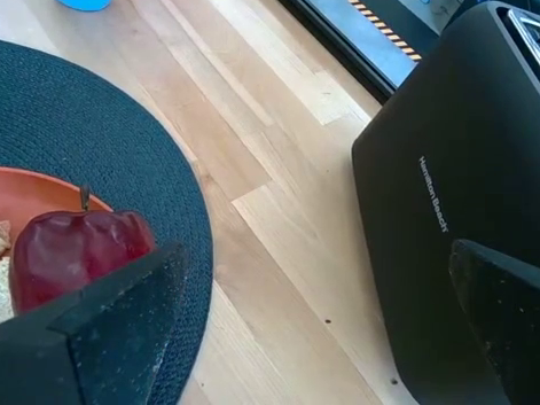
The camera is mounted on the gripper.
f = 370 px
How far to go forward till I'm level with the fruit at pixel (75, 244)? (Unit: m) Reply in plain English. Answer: The fingertips would come level with the fruit at pixel (75, 244) after a forward move of 0.055 m.
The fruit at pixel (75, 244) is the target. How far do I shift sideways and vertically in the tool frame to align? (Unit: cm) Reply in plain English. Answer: The sideways and vertical offset from the gripper's axis to the fruit at pixel (75, 244) is 10.5 cm left and 2.4 cm down.
